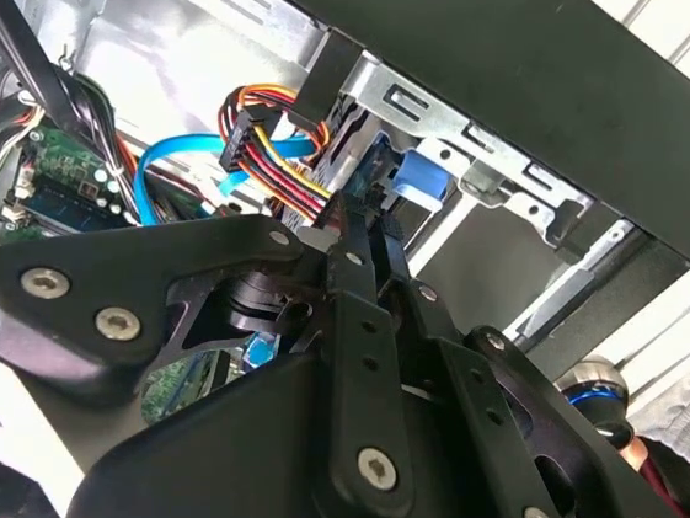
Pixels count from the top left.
Is the spot at pixel (422, 43) less than 0.058 m from the camera?
Answer: No.
Which one's nearer, the spot at pixel (436, 30) or the spot at pixel (680, 506)?
Answer: spot at pixel (436, 30)
Tell me the distance from the viewpoint to the spot at pixel (476, 426). In metres, please. Just the number.
Answer: 0.081
In this photo, does the spot at pixel (495, 183) lie less than 0.097 m from the point the shot was taken from?
Answer: No.
The spot at pixel (436, 30) from the spot at pixel (590, 149), distance? In metres, please. Just the number.
Answer: 0.053
When you look at this picture and think about how far things are from the camera, which would you say is nearer, the spot at pixel (590, 149) or the spot at pixel (305, 151)?
Answer: spot at pixel (590, 149)
